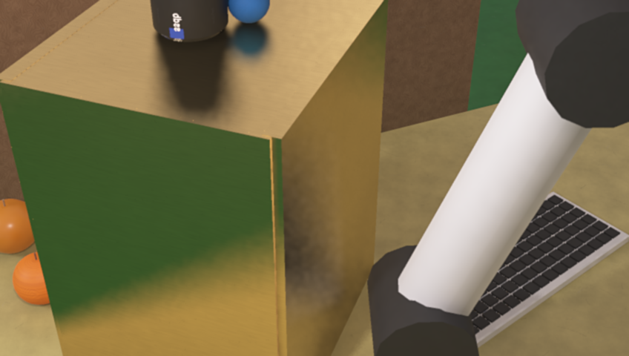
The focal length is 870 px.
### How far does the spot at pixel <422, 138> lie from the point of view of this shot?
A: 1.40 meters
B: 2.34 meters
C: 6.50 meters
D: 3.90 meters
A: 1.40 meters

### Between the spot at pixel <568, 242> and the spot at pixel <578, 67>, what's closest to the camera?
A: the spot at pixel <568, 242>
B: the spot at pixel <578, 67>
B: the spot at pixel <578, 67>

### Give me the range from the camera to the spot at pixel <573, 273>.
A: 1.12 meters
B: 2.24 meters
A: 1.12 meters

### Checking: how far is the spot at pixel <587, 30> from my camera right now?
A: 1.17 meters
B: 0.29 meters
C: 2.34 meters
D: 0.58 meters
D: 0.58 meters

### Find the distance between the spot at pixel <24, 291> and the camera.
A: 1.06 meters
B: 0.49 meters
A: 1.06 meters

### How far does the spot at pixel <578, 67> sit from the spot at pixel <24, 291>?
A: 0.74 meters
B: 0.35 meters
A: 0.74 meters

